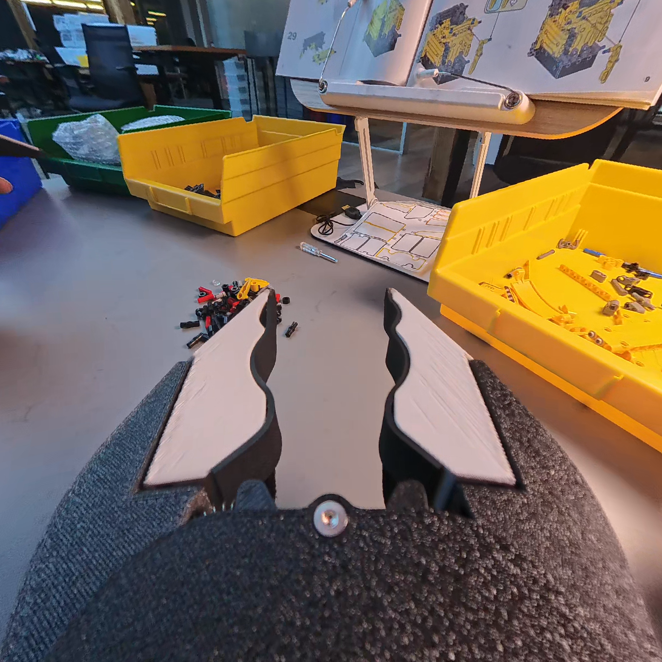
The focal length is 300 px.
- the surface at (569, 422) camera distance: 20.8 cm
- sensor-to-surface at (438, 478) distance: 6.5 cm
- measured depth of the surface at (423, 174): 304.3 cm
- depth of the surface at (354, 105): 31.5 cm
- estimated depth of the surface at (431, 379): 8.5 cm
